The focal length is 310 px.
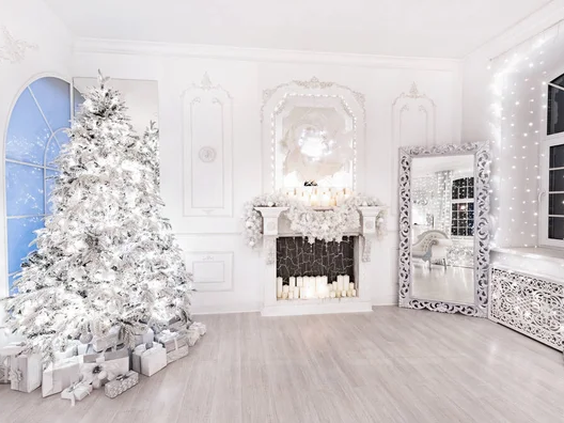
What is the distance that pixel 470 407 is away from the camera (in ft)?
7.49

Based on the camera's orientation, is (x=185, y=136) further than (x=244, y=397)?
Yes

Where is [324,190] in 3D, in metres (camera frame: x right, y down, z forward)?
(0.58, -0.29, 4.37)

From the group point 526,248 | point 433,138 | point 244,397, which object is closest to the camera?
point 244,397

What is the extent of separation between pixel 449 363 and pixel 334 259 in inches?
75.0

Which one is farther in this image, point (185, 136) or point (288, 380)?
point (185, 136)

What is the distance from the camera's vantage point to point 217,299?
13.8ft

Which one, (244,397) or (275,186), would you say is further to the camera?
(275,186)

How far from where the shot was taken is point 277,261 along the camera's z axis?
4344 millimetres

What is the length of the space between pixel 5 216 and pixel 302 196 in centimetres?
317

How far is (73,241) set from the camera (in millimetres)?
2633

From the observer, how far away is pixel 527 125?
400cm

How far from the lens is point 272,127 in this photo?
429 centimetres

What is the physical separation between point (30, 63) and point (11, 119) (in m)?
0.66

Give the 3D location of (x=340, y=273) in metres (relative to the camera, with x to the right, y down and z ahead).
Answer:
(0.83, 0.90, 4.51)

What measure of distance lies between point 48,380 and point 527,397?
367cm

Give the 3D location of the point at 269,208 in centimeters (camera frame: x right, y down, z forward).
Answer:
(-16, -3, 394)

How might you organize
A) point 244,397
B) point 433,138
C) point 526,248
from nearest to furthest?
point 244,397, point 526,248, point 433,138

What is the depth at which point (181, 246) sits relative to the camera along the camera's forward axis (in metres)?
4.11

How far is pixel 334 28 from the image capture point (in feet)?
12.2

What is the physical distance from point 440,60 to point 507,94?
110cm

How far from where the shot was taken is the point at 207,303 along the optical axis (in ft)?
13.7

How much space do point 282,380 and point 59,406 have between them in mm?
1680
